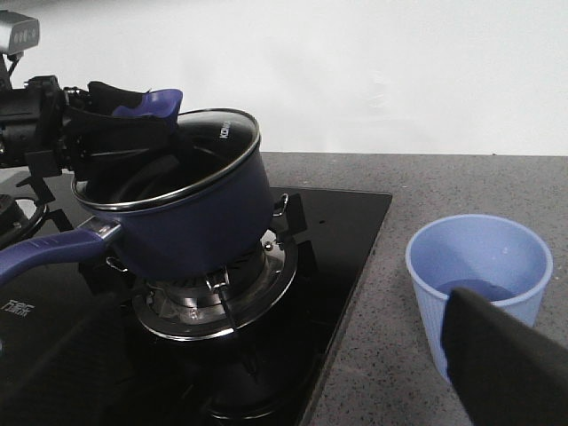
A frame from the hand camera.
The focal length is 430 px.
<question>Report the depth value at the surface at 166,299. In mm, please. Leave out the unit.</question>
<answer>431</answer>
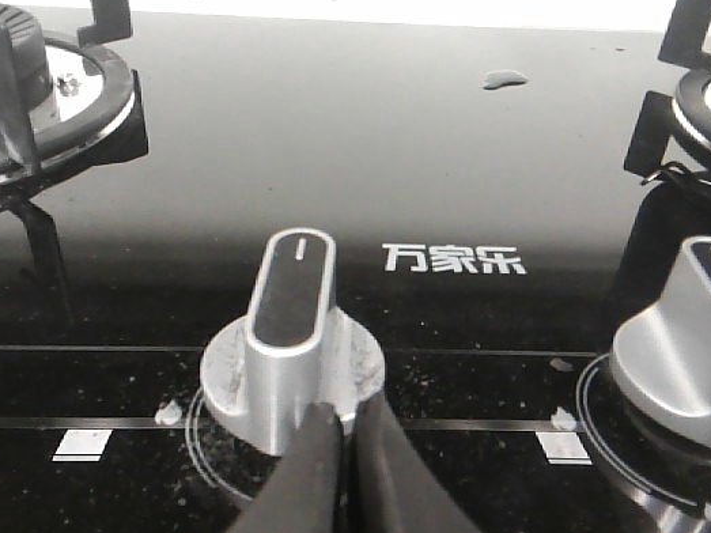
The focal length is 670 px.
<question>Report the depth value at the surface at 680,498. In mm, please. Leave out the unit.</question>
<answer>155</answer>
